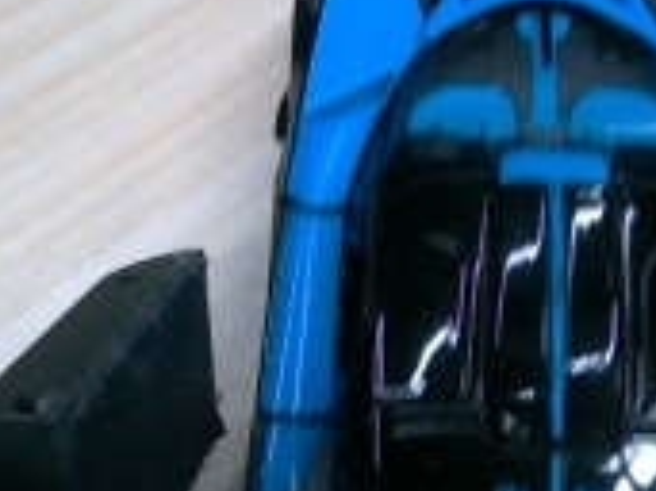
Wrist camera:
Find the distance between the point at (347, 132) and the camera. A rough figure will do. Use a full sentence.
In this image, the depth of the point at (347, 132) is roughly 3 in.
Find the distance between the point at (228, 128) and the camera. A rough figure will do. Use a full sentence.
In this image, the depth of the point at (228, 128) is roughly 5 in.
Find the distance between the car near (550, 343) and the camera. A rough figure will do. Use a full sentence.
In this image, the depth of the car near (550, 343) is roughly 3 in.
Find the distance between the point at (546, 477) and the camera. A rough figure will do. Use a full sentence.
In this image, the depth of the point at (546, 477) is roughly 3 in.
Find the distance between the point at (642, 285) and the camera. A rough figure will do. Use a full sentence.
In this image, the depth of the point at (642, 285) is roughly 3 in.
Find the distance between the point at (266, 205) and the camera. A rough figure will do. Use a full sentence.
In this image, the depth of the point at (266, 205) is roughly 5 in.
